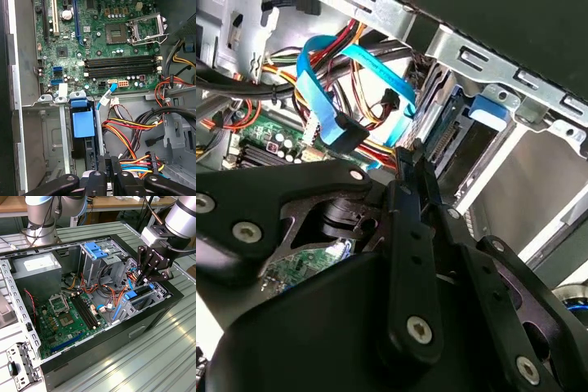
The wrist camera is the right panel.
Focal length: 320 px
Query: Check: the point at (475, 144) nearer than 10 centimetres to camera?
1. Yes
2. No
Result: 2. No
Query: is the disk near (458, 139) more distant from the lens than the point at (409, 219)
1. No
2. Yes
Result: 2. Yes
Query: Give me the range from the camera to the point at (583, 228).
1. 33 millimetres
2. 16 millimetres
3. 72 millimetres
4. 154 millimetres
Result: 4. 154 millimetres
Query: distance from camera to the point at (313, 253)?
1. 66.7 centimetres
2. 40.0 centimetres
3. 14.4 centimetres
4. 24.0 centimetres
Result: 2. 40.0 centimetres
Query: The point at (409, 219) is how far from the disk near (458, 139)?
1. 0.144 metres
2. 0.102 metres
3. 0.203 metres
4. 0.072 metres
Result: 4. 0.072 metres
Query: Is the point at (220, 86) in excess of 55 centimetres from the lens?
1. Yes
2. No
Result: 2. No
